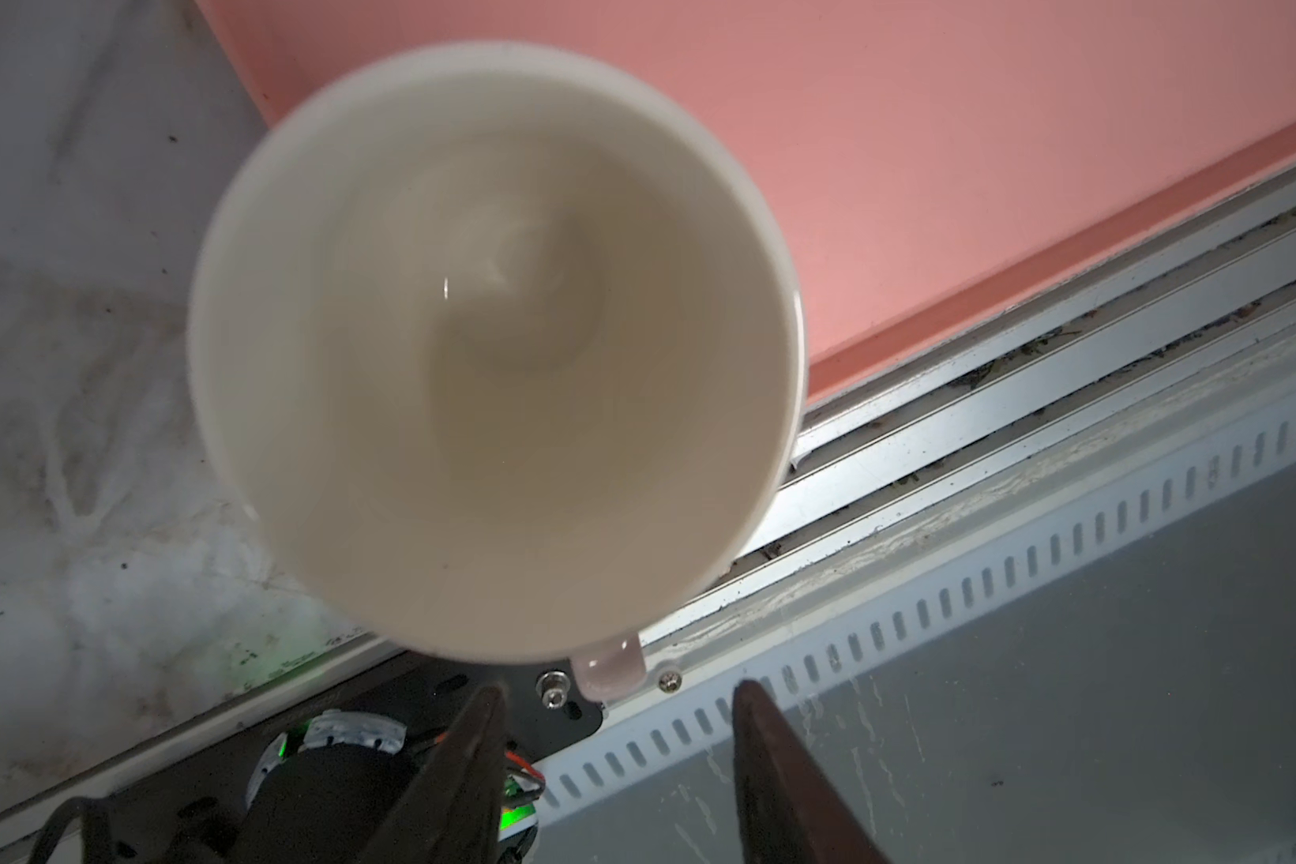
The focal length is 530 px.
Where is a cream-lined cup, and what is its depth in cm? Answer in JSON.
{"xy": [555, 266], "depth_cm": 15.3}
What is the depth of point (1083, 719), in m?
0.293
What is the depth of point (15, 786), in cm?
20.6
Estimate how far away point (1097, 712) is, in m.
0.293
